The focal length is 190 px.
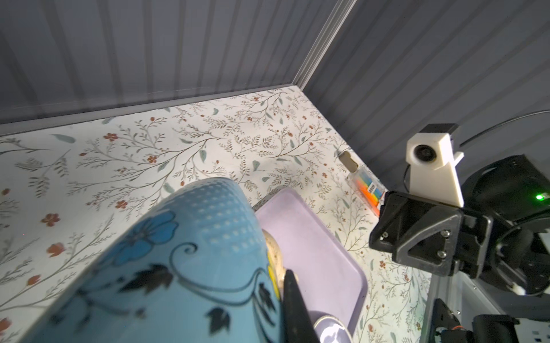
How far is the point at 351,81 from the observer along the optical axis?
0.66 metres

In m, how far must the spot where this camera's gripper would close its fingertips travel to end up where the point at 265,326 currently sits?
0.04

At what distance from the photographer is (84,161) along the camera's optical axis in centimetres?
30.5

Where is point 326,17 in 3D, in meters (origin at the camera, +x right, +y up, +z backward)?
(0.158, 0.449, -0.601)

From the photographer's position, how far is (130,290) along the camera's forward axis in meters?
0.05

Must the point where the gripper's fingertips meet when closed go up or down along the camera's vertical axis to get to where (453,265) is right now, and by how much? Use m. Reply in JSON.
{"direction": "down", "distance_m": 0.041}

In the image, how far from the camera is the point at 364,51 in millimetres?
602

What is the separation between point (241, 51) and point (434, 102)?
1.763 ft

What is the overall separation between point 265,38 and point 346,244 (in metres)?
0.53

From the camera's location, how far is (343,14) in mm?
595

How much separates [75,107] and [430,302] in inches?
34.00

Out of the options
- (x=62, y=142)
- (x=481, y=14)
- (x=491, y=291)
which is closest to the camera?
(x=62, y=142)

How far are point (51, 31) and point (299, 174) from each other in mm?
478

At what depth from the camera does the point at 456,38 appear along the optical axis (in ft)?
1.52

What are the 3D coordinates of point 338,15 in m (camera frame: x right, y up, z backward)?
(0.196, 0.454, -0.600)

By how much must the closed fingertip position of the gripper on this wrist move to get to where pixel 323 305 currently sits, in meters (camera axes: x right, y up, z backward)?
(0.090, -0.181, -0.262)

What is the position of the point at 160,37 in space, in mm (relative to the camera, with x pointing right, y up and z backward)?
(-209, 230, -351)

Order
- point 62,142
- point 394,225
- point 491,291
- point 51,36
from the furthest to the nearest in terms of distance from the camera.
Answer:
point 491,291, point 62,142, point 51,36, point 394,225

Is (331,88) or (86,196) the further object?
(331,88)

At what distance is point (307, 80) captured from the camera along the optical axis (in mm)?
765

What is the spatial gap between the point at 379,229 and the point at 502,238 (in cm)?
16.9

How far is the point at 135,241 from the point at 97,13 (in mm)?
381

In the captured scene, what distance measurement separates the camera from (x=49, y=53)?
0.28 metres

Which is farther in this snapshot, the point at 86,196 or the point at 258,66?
the point at 258,66

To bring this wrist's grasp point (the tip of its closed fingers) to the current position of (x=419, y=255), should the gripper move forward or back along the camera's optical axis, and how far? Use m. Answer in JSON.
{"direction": "forward", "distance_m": 0.107}

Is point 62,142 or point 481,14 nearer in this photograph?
point 62,142

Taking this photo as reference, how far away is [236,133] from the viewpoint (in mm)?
479
